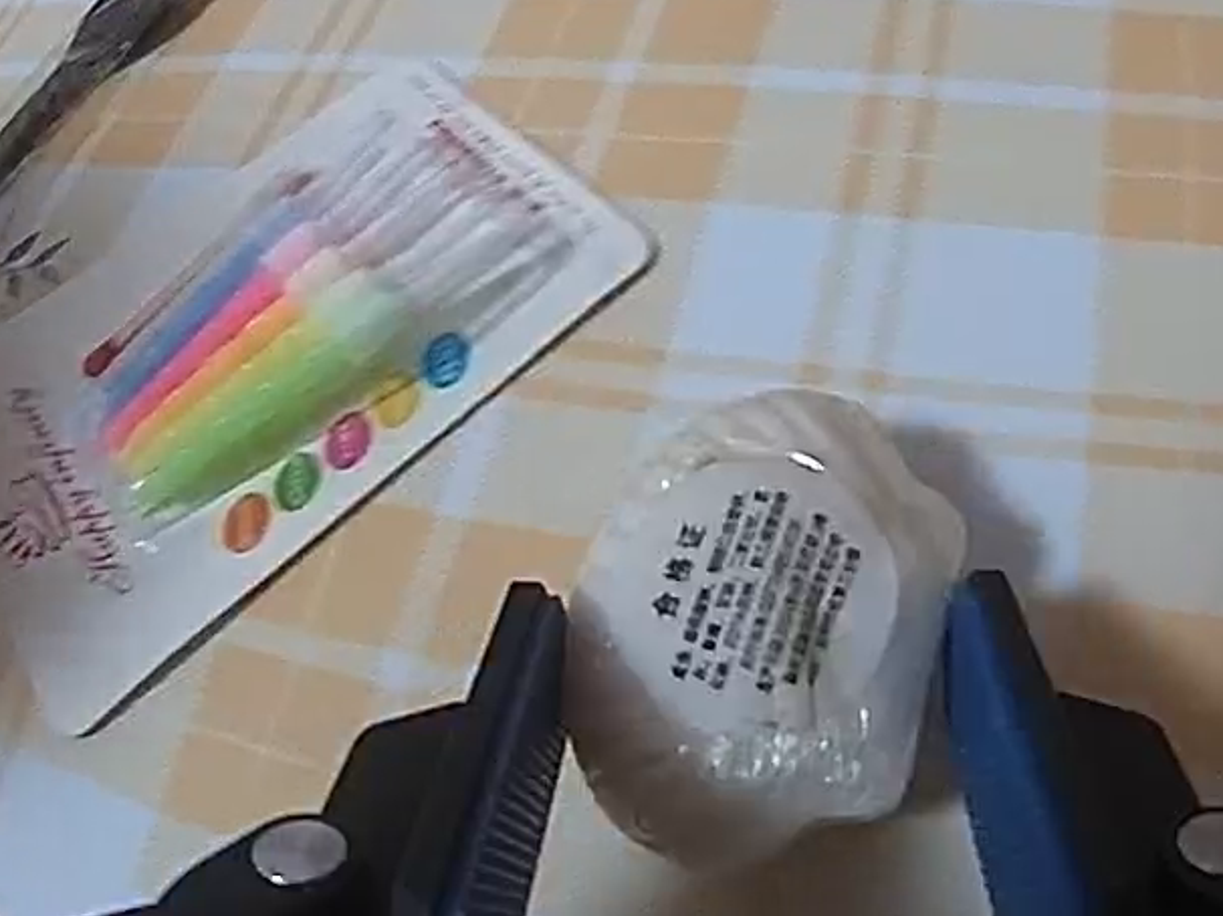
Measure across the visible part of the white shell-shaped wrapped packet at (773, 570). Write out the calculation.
Physical size ~ 5.2 cm
Edges: (729, 872), (800, 386)
Size in the image = sqrt((800 - 729)**2 + (872 - 386)**2) = 491 px
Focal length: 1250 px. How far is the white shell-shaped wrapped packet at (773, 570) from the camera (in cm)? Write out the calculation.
Distance from the camera = focal length * physical size / size in the image = 1250 * 5.2 / 491 = 13.2 cm
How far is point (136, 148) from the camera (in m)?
0.212
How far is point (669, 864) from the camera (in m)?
0.127
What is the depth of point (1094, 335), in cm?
15.9
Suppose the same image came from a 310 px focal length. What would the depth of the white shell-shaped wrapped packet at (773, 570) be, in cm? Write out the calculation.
Distance from the camera = focal length * physical size / size in the image = 310 * 5.2 / 491 = 3.3 cm
